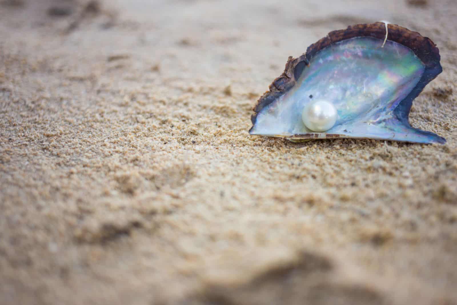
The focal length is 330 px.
In camera coordinates, the spot at [28, 259] has a depth of 8.1 cm.
In camera coordinates, the open seashell has a depth of 12.4 cm.
In camera coordinates, the white pearl at [319, 115] has a depth of 11.1 cm.
In camera coordinates, the spot at [40, 68] has a depth of 16.0 cm.
In camera coordinates, the spot at [173, 196] has a depth of 9.6 cm.
In camera coordinates, the spot at [454, 107] has a depth of 12.8 cm.
The open seashell at [352, 86] lies at a distance from the white pearl at [319, 115] of about 2.4 cm.
The Euclidean distance from the spot at [454, 107] to the spot at [40, 68] measures 18.4 cm.
